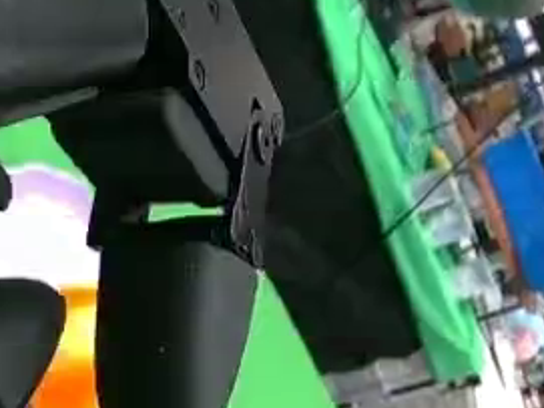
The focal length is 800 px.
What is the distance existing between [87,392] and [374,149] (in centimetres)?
82.4

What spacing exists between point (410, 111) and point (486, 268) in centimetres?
29.4

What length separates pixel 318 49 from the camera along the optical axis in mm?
1037

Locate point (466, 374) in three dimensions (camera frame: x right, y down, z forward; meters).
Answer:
(0.293, 0.262, 1.232)

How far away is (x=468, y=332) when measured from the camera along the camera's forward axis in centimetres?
123.1

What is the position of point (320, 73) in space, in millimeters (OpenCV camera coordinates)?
(58, -165, 1050)

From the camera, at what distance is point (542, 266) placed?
1.235 metres

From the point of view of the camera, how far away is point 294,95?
1.060 m

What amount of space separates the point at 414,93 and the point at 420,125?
0.114m

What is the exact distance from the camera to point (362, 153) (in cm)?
109.8

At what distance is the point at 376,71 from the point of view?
1.210 m

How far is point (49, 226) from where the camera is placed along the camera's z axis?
15.06 inches

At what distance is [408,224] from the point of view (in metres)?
1.141

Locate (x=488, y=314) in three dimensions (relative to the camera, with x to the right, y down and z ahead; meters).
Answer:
(0.350, 0.184, 1.340)

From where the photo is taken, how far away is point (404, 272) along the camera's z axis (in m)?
1.158
